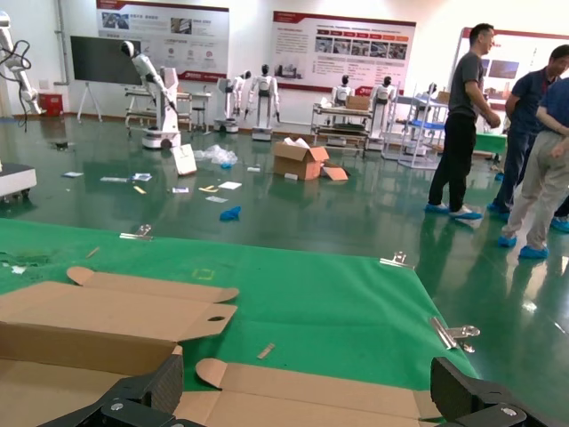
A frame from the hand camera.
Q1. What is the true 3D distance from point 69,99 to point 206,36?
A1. My estimate is 2.66m.

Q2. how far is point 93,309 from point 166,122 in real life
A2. I'd say 5.02m.

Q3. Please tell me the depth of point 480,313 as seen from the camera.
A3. It's roughly 1.95m from the lens.

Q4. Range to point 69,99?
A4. About 6.02m.

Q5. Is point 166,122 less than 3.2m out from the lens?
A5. No.

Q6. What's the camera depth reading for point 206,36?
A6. 5.63m or so.

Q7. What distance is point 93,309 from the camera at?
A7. 0.50m.

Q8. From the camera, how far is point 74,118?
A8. That's 6.59m.

